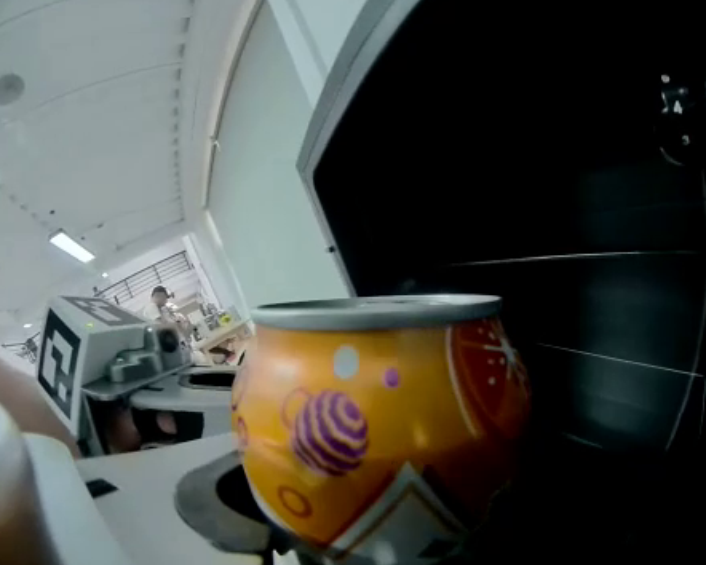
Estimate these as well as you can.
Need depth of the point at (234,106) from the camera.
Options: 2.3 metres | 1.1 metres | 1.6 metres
1.6 metres
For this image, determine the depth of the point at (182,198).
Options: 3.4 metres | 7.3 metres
3.4 metres
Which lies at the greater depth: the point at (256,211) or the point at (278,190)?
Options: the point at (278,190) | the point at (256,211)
the point at (256,211)
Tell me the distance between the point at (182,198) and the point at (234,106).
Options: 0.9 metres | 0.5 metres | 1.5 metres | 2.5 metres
2.5 metres
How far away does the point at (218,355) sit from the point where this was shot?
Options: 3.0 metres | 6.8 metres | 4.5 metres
3.0 metres
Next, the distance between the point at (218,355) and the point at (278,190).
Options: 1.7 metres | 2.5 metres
2.5 metres
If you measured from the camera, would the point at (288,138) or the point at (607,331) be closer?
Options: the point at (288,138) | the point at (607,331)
the point at (607,331)
